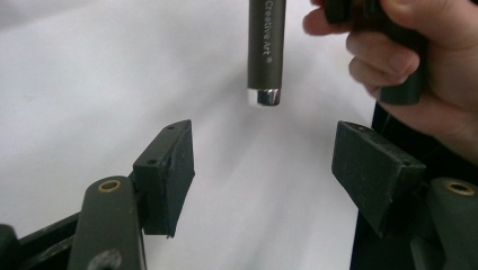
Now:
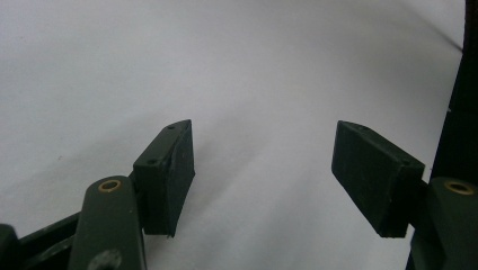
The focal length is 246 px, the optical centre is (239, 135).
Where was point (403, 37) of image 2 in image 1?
[307, 138]
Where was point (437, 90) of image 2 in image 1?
[344, 202]
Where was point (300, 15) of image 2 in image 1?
hidden
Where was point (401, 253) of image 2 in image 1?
out of view
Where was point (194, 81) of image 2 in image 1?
out of view
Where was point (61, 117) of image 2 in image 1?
out of view
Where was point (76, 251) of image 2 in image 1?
on the gripper
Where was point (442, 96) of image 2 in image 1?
[349, 208]
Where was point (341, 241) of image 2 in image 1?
out of view
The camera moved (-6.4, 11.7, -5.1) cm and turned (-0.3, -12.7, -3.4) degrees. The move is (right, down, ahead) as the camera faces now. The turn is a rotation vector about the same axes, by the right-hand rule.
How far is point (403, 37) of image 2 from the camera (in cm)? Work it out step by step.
Same point in image 1: (307, 138)
Lens distortion: small
Corrected for the turn = (307, 138) rotated by (0.3, 12.7, 3.4) degrees = (370, 143)
Parallax in y = 143 - 37 = 106 px
Pixels from centre = 143 - 135 = 8 px
Depth = (focal length * move down - pixels from centre * move ahead) / parallax = (246 * 11.7 - 8 * (-5.1)) / 106 = (2878.2 - (-40.8)) / 106 = 2919 / 106 = 27.5 cm
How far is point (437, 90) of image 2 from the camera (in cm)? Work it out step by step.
Same point in image 1: (344, 202)
Lens distortion: small
Corrected for the turn = (344, 202) rotated by (0.3, 12.7, 3.4) degrees = (411, 218)
Parallax in y = 218 - 90 = 128 px
Pixels from centre = 218 - 135 = 83 px
Depth = (focal length * move down - pixels from centre * move ahead) / parallax = (246 * 11.7 - 83 * (-5.1)) / 128 = (2878.2 - (-423.3)) / 128 = 3301.5 / 128 = 25.8 cm
